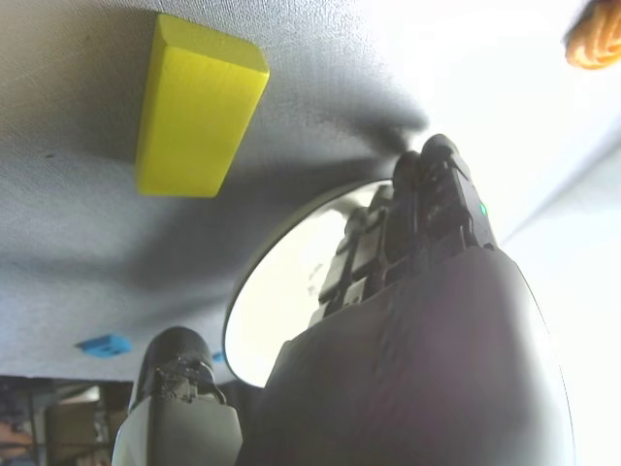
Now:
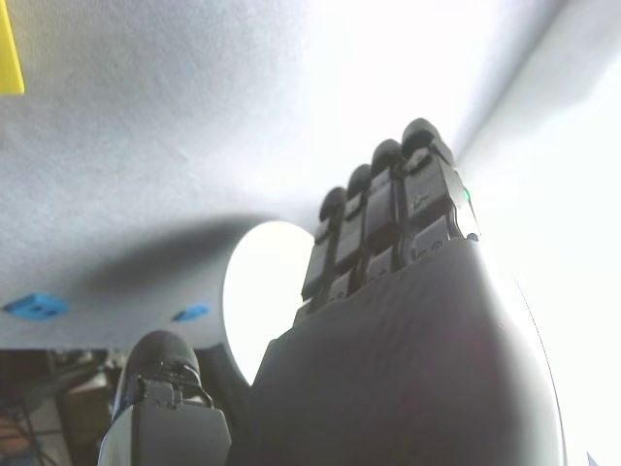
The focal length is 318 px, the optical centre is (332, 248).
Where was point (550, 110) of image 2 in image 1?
out of view
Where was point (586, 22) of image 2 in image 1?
out of view
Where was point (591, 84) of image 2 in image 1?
out of view
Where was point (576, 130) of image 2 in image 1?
out of view
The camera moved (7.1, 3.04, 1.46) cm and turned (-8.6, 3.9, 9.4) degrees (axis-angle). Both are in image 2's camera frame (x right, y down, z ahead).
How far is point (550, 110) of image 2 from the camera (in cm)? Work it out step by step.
Match in image 1: out of view, so can't triangulate
Depth by eye ≈ 33.3 cm
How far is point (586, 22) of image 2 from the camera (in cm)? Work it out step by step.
Match in image 1: out of view, so can't triangulate
Depth by eye ≈ 26.3 cm
